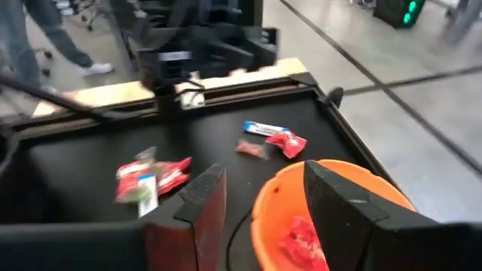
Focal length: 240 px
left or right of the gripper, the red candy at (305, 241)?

right

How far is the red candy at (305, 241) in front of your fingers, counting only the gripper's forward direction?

16.9 cm

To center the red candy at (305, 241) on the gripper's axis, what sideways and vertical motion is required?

right: 7.9 cm, down: 20.3 cm

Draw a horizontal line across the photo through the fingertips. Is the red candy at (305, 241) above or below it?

below

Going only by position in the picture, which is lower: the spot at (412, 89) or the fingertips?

the fingertips

